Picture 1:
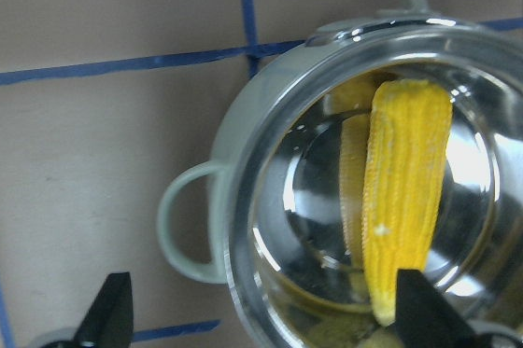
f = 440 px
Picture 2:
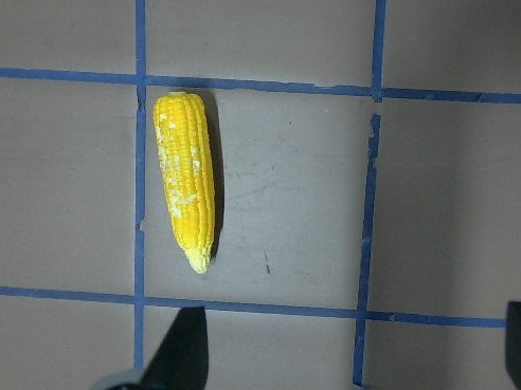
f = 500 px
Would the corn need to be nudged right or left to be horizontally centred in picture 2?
right
